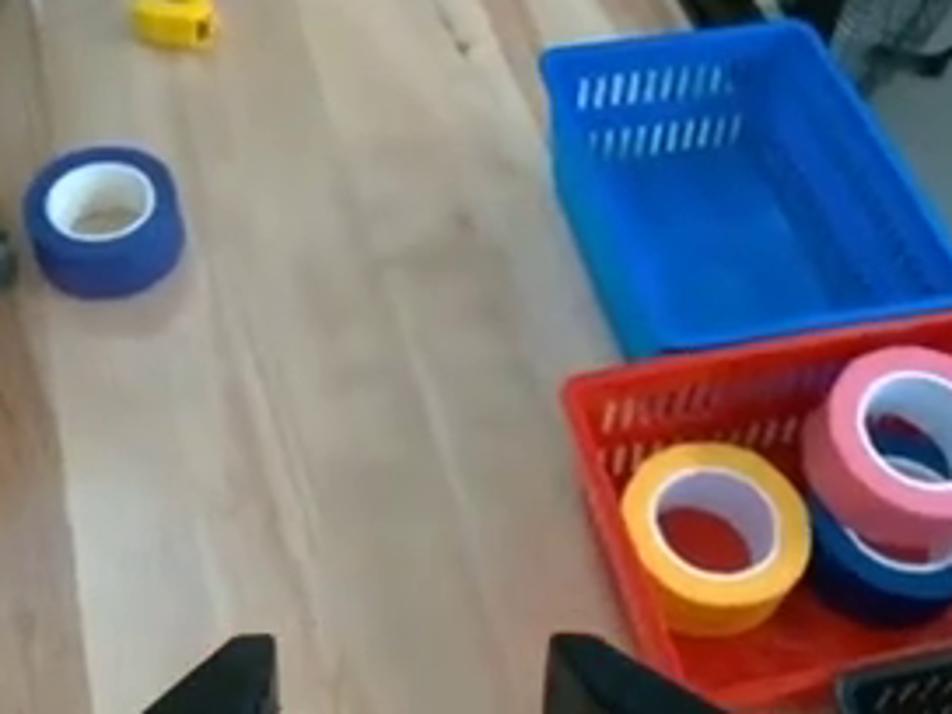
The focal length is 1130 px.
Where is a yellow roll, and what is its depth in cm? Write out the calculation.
Location: (722, 481)
Edge pixels: (681, 446), (761, 621)
Size in the image = sqrt((761 - 681)^2 + (621 - 446)^2) = 192 px
Physical size ≈ 6.3 cm
Distance from the camera = focal length * physical size / size in the image = 1130 * 6.3 / 192 = 37.1 cm
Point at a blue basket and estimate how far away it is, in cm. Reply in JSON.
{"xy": [761, 232], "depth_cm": 46.7}
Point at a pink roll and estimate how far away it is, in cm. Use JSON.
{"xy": [908, 383], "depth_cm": 36.4}
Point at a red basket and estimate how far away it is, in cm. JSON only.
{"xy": [736, 397], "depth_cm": 37.9}
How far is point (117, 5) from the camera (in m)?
0.555
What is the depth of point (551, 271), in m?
0.461
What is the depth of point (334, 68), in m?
0.529
